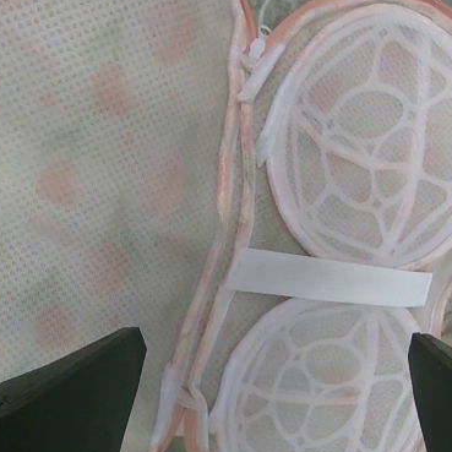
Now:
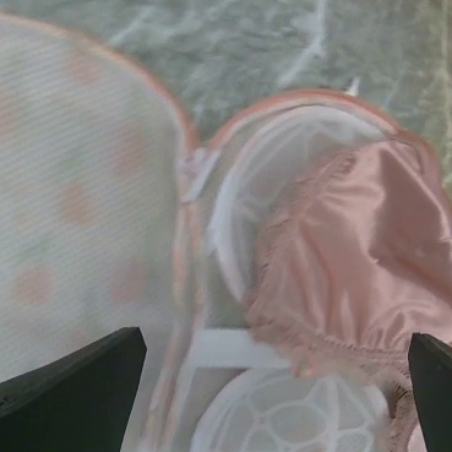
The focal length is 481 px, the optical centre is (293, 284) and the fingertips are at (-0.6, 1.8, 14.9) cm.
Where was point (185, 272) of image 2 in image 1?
[232, 182]
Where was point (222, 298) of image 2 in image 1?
[269, 216]
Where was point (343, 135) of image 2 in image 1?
[420, 47]
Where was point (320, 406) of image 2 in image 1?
[358, 347]
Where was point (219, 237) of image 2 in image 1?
[273, 146]
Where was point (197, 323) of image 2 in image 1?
[240, 242]
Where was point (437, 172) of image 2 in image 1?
out of view
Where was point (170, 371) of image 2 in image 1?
[207, 293]
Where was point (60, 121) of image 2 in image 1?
out of view
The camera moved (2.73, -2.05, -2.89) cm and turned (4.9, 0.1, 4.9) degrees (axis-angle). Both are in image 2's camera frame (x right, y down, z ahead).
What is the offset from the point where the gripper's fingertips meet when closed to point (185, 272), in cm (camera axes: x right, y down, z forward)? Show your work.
Match in image 1: (232, 182)
Lens distortion: small
Corrected for the turn = (232, 182) rotated by (-4.9, -0.1, -4.9) degrees = (225, 230)
Disparity in y = 230 − 272 = -42 px
Pixels from centre = 230 − 284 = -54 px
Depth = (focal length × move down − pixels from centre × move ahead) / disparity = (481 × (-2.05) − (-54) × (-2.89)) / (-42) = (-986.05 − 156.06) / (-42) = -1142.11 / (-42) = 27.2 cm
Right of the camera = (x − centre x) × depth / focal length = (185 − 293) × 27.2 / 481 = -6.1 cm
Down from the camera = (y − centre y) × depth / focal length = (272 − 284) × 27.2 / 481 = -0.7 cm
Offset = (right, down, depth) − fingertips = (-6.1, -0.7, 27.2) − (-0.6, 1.8, 14.9) = (-5.5, -2.5, 12.3) cm
Is that point where the fingertips would close? no
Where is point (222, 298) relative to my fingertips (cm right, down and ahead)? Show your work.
Match in image 1: (269, 216)
Lens distortion: small
Corrected for the turn = (269, 216) rotated by (-4.9, -0.1, -4.9) degrees = (264, 260)
Disparity in x = 264 − 222 = 42 px
Pixels from centre = 264 − 293 = -29 px
Depth = (focal length × move right − pixels from centre × move ahead) / disparity = (481 × 2.73 − (-29) × (-2.89)) / 42 = (1313.13 − 83.81) / 42 = 1229.32 / 42 = 29.3 cm
Right of the camera = (x − centre x) × depth / focal length = (222 − 293) × 29.3 / 481 = -4.3 cm
Down from the camera = (y − centre y) × depth / focal length = (298 − 284) × 29.3 / 481 = 0.9 cm
Offset = (right, down, depth) − fingertips = (-4.3, 0.9, 29.3) − (-0.6, 1.8, 14.9) = (-3.7, -0.9, 14.4) cm
Is that point where the fingertips would close? no
